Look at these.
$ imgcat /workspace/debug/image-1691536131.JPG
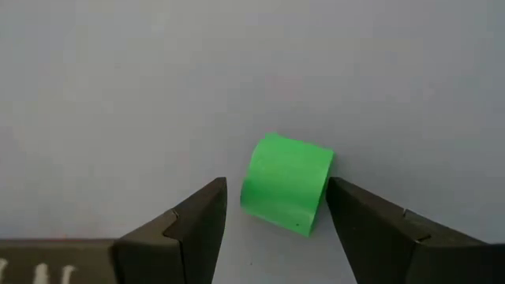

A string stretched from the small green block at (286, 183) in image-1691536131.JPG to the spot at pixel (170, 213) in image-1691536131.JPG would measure 0.044 meters.
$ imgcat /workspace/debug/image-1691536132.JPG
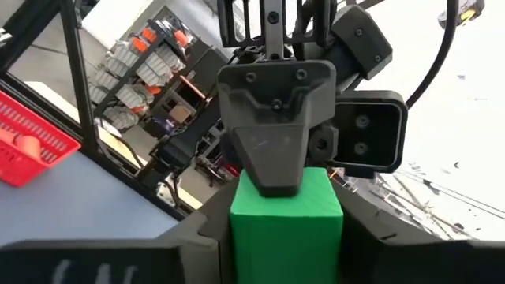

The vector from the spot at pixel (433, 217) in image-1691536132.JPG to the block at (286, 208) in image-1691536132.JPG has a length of 4.297 meters.
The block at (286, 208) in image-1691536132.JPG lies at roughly 0.071 meters from the camera.
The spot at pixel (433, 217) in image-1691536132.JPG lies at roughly 3.447 meters from the camera.
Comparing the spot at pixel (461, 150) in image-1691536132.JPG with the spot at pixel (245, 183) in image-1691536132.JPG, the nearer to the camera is the spot at pixel (245, 183) in image-1691536132.JPG.
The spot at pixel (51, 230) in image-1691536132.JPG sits 0.333 meters from the camera.
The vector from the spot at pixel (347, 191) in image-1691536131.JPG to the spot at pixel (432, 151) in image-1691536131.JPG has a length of 0.039 meters.
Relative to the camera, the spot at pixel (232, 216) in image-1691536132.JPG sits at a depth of 0.071 meters.
